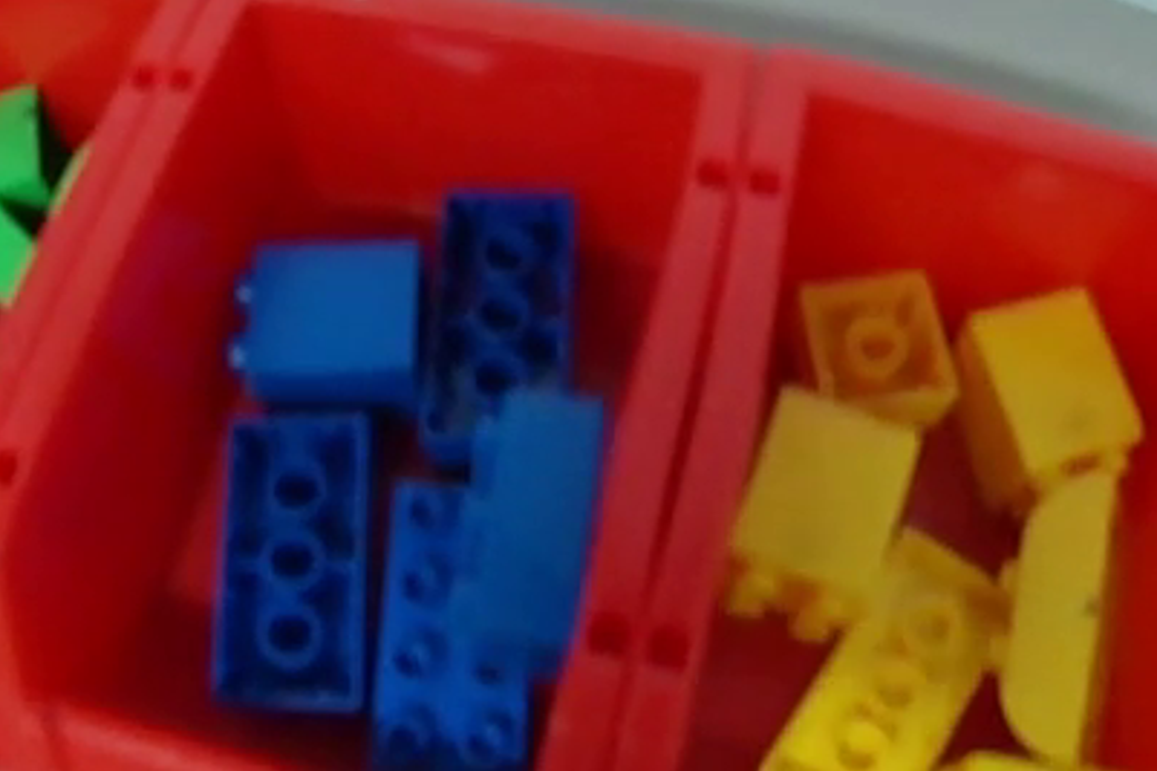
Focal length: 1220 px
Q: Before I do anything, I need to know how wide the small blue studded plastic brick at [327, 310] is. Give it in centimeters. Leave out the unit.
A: 4.0
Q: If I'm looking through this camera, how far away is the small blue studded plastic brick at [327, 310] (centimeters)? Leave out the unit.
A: 26.4
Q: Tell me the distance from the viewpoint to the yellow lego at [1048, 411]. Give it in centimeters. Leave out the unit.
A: 24.8
